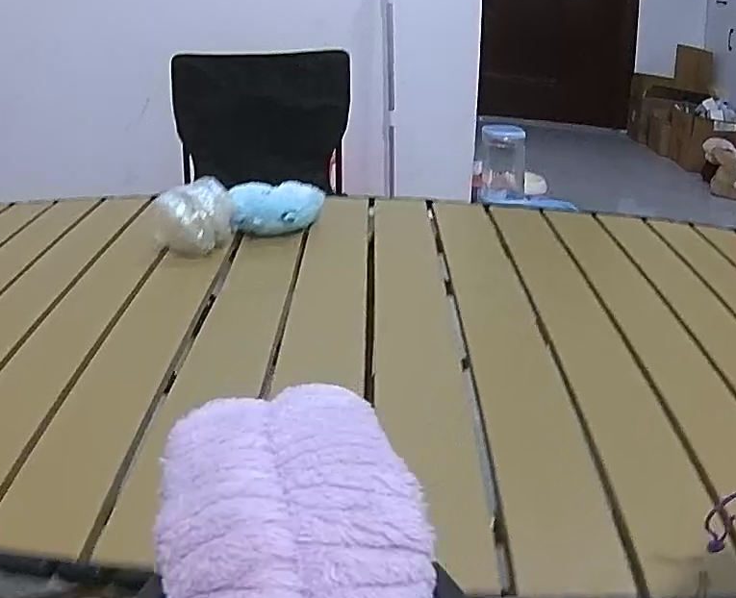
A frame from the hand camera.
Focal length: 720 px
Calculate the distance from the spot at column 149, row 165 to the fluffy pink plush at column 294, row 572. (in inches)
78.6 inches
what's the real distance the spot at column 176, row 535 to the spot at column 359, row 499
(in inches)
1.3 inches
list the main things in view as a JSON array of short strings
["fluffy pale pink item", "light blue fuzzy item", "crumpled clear plastic", "slatted tan table", "black chair", "clear container with blue lid", "cardboard boxes", "dark brown door"]
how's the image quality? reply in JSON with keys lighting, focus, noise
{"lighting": "even indoor light", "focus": "slightly soft", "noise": "some grain or compression"}
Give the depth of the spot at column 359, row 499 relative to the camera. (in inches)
4.8 inches
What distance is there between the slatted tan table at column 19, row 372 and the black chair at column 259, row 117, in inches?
42.9 inches
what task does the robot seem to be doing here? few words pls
handling soft items on a table
